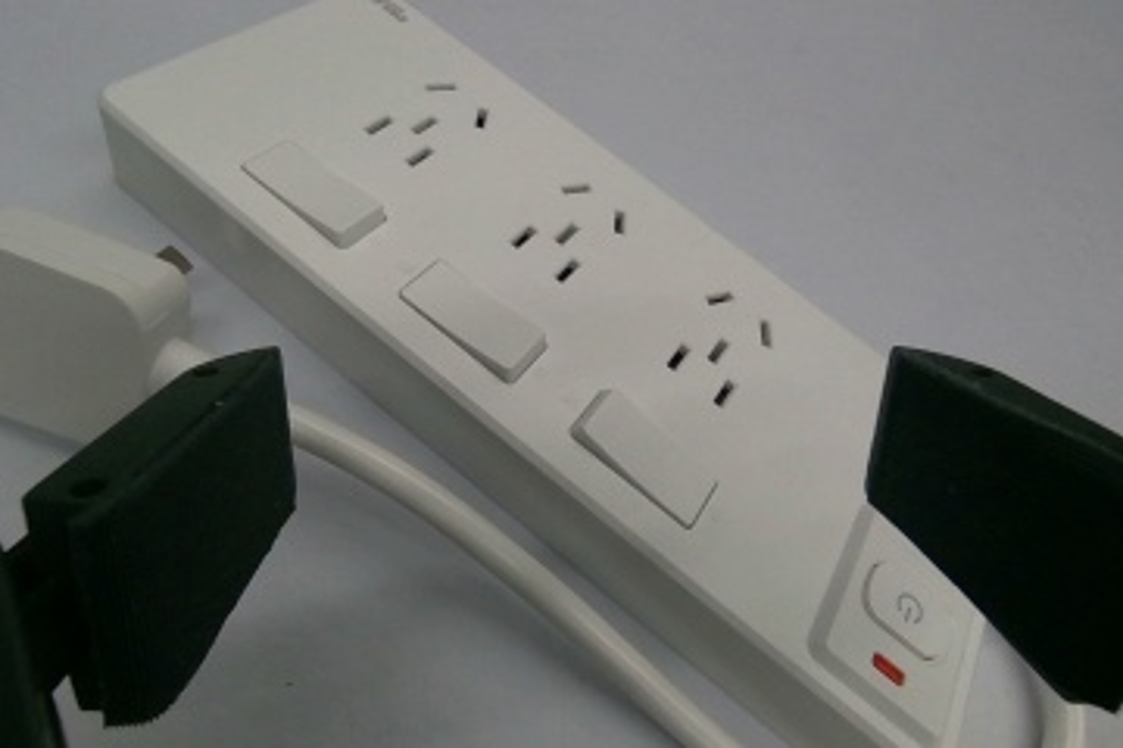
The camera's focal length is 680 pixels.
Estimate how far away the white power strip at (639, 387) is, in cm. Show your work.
Real size ≈ 21.2 cm
Endpoints: (222, 41), (973, 665)
Apparent size = √((973 - 222)² + (665 - 41)²) = 976 px
Depth = focal length × real size / apparent size = 680 × 21.2 / 976 = 14.8 cm
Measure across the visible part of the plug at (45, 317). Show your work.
Real size ≈ 3.6 cm
Endpoints: (10, 415), (78, 227)
Apparent size = √((78 - 10)² + (415 - 227)²) = 200 px
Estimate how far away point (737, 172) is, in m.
0.23
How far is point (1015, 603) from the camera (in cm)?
7.6
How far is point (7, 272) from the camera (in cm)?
10.6
